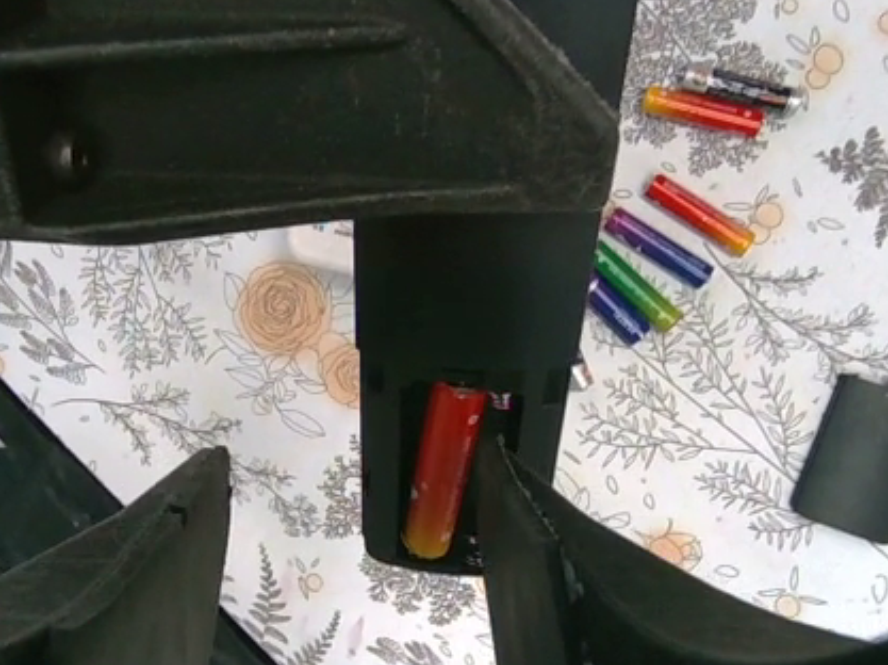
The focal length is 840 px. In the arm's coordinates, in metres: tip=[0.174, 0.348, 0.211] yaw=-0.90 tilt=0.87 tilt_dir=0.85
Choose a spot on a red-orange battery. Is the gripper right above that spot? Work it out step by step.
Red-orange battery: at (456, 410)
Spot straight below the gripper: (364, 460)
Offset right in the picture ~ 0.018 m
Offset up in the picture ~ 0.011 m
Picture right, in the arm's axes = (cos(yaw), sin(yaw)) = (cos(-0.90), sin(-0.90)) = (0.622, -0.783)
Picture up, in the arm's axes = (-sin(yaw), cos(yaw)) = (0.783, 0.622)
Move = offset right * picture right + offset up * picture up = 0.018 * (0.622, -0.783) + 0.011 * (0.783, 0.622) = (0.020, -0.007) m
Goal = tip + move = (0.174, 0.348) + (0.020, -0.007) = (0.194, 0.341) m
Distance to move = sqrt(0.020**2 + (-0.007)**2) = 0.021 m
Lined up (within 0.02 m)? 0.021 >= 0.02, so no
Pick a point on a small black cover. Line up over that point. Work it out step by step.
Small black cover: at (878, 431)
Spot straight below the gripper: (364, 460)
Offset right in the picture ~ 0.155 m
Offset up in the picture ~ -0.009 m, after correcting for the viewing angle (in raw pixels, the point is above the landing spot)
Picture right, in the arm's axes = (cos(yaw), sin(yaw)) = (cos(-0.90), sin(-0.90)) = (0.622, -0.783)
Picture up, in the arm's axes = (-sin(yaw), cos(yaw)) = (0.783, 0.622)
Move = offset right * picture right + offset up * picture up = 0.155 * (0.622, -0.783) + (-0.009) * (0.783, 0.622) = (0.089, -0.127) m
Goal = tip + move = (0.174, 0.348) + (0.089, -0.127) = (0.263, 0.221) m
Distance to move = sqrt(0.089**2 + (-0.127)**2) = 0.155 m
Lined up already (within 0.02 m)? 0.155 >= 0.02, so no
